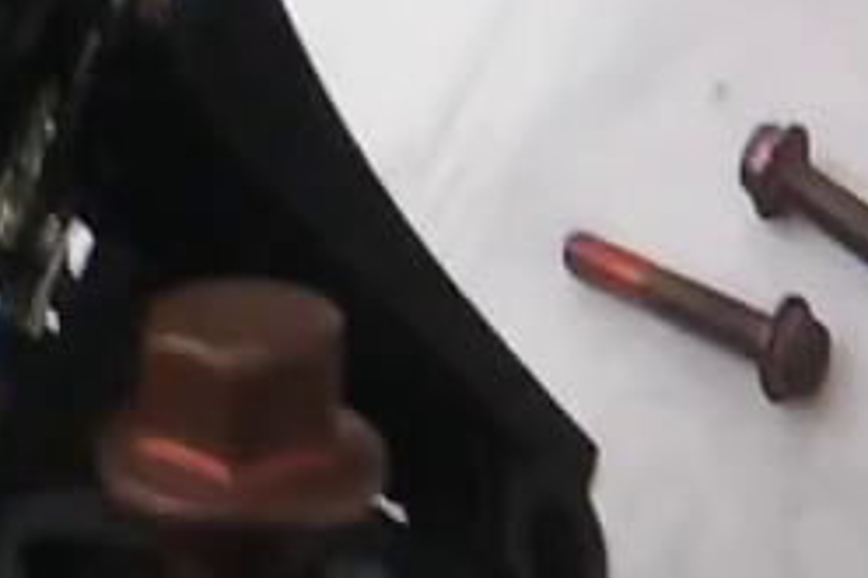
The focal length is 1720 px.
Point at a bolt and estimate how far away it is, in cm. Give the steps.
Position in the image: (789, 348)
Edges: (622, 246), (824, 372)
Size in pixels = sqrt((824 - 622)**2 + (372 - 246)**2) = 238 px
Actual size ~ 4.6 cm
Distance = focal length * actual size / size in pixels = 1720 * 4.6 / 238 = 33.2 cm
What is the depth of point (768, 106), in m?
0.342
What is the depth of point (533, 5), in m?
0.388
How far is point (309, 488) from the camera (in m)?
0.103
